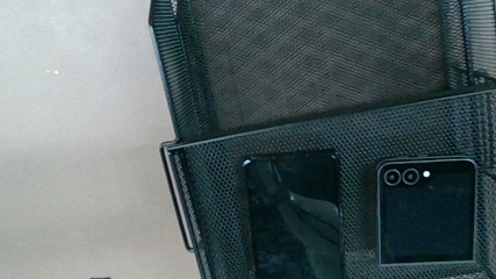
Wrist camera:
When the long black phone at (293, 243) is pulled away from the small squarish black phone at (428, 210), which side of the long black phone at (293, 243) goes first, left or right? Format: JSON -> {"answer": "left"}
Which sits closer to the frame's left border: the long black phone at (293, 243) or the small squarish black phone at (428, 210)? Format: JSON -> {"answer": "the long black phone"}
